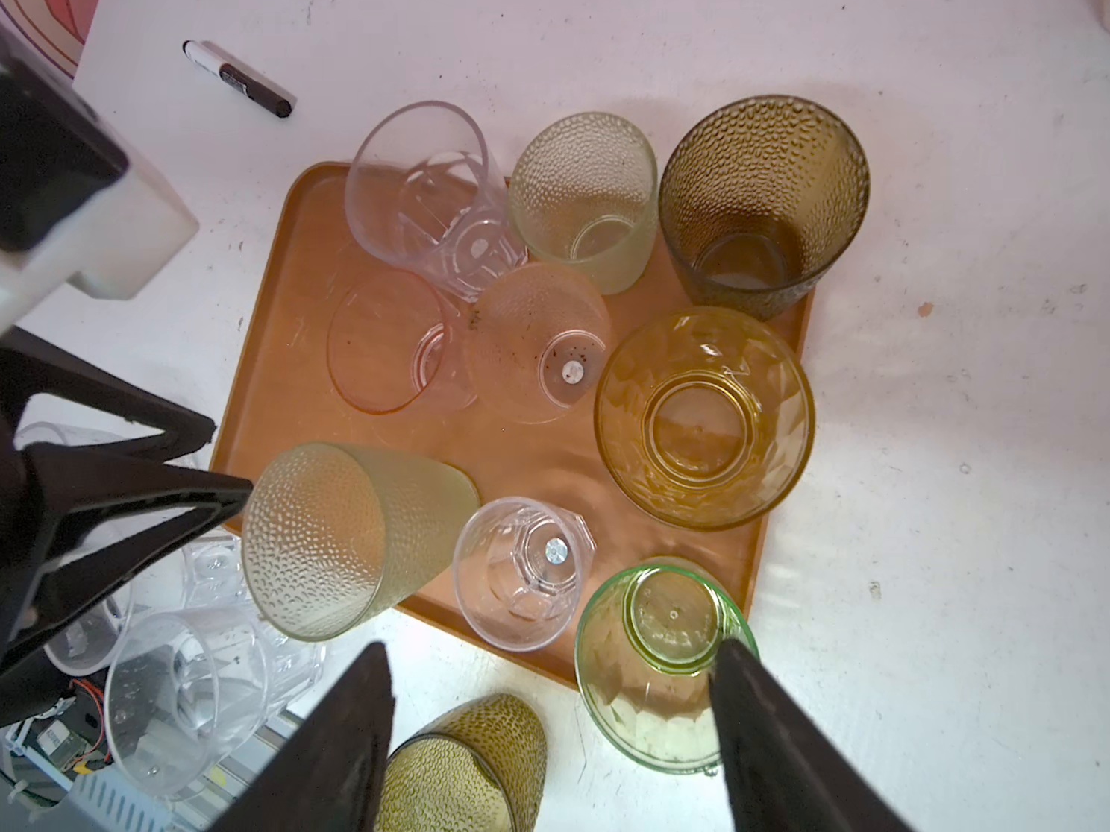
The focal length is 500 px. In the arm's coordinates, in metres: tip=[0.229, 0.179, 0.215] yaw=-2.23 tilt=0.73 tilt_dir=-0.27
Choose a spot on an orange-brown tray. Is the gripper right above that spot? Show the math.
Orange-brown tray: at (286, 408)
Going straight down, the gripper lands at: (637, 564)
Gap right in the image ≈ -0.264 m
Gap up in the image ≈ 0.088 m
Image right, in the arm's axes = (cos(yaw), sin(yaw)) = (cos(-2.23), sin(-2.23)) = (-0.612, -0.790)
Image up, in the arm's axes = (-sin(yaw), cos(yaw)) = (0.790, -0.612)
Move = gap right * image right + gap up * image up = -0.264 * (-0.612, -0.790) + 0.088 * (0.790, -0.612) = (0.231, 0.155) m
Goal = tip + move = (0.229, 0.179) + (0.231, 0.155) = (0.460, 0.334) m
Distance to move = sqrt(0.231^2 + 0.155^2) = 0.278 m
Lined up (within 0.02 m)? 0.278 >= 0.02, so no
